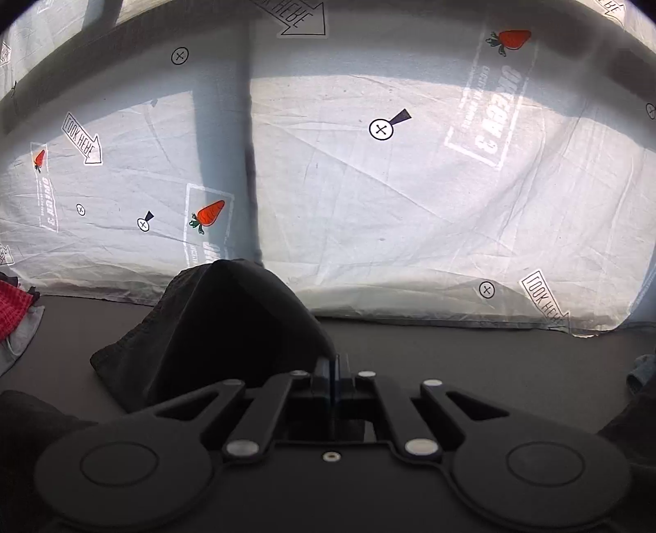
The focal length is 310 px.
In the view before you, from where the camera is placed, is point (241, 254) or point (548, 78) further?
point (241, 254)

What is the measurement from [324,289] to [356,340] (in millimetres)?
109

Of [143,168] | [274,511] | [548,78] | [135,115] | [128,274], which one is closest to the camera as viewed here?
[274,511]

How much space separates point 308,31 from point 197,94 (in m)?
0.177

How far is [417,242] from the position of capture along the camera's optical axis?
0.439 metres

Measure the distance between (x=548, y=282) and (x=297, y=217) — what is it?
1.449 feet

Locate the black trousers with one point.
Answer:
[230, 324]

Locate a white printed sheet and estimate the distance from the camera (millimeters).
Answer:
[369, 185], 397 millimeters

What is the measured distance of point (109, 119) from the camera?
35.7 cm

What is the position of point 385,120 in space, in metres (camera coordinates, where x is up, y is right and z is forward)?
(0.212, 0.063, 0.345)

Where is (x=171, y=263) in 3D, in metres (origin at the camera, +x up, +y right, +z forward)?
(0.045, -0.303, 0.509)

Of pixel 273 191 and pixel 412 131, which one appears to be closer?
pixel 412 131

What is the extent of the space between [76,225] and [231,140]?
1.462ft

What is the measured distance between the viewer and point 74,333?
394 millimetres

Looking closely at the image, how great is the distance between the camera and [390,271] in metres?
0.467

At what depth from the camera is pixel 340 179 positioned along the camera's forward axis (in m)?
0.396

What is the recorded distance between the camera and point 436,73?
0.300m

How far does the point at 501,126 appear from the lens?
32.6 cm

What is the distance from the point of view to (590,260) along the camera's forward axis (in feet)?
1.337
